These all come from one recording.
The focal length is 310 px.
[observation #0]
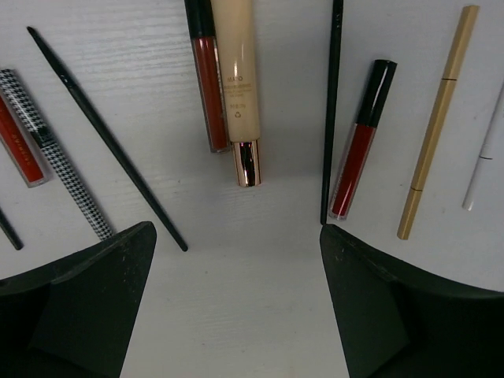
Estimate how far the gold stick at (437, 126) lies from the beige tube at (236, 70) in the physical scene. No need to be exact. 14 cm
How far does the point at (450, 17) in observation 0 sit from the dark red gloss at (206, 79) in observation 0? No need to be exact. 15 cm
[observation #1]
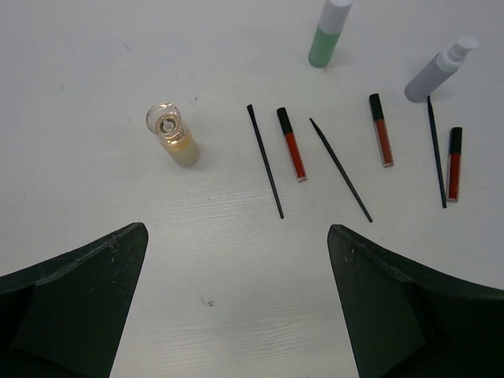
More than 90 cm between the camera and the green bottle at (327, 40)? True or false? false
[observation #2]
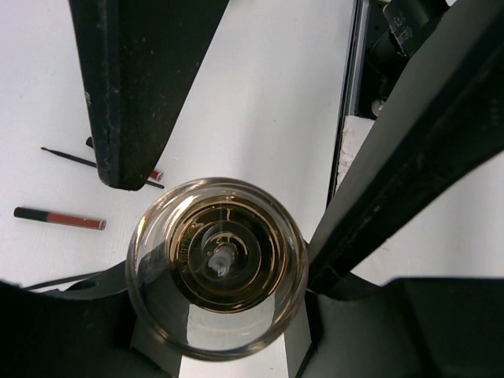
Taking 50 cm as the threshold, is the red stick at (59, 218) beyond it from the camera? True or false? false
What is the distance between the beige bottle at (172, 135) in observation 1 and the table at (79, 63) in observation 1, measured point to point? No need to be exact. 25 cm
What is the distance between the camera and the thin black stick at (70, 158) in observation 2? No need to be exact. 39 cm
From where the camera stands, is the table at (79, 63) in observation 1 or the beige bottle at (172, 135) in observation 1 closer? the beige bottle
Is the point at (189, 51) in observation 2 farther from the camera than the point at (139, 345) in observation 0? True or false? false
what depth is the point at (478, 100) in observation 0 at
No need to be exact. 20 cm
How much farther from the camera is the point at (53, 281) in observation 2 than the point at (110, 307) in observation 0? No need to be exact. 27 cm
